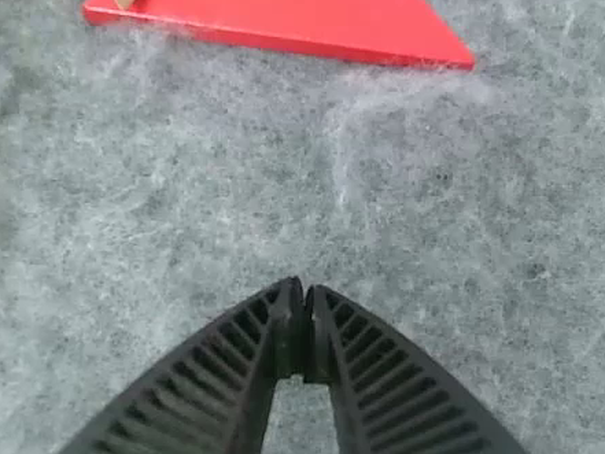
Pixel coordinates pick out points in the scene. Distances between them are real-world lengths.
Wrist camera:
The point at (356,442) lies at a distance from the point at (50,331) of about 0.084m.
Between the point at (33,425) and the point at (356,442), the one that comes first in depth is the point at (356,442).
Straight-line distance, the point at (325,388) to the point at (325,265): 0.028m.
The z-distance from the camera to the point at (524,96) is 0.159m.
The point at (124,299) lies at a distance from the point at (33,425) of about 0.032m.
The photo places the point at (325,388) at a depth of 0.143m.
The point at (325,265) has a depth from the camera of 0.149m.
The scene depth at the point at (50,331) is 0.144m.
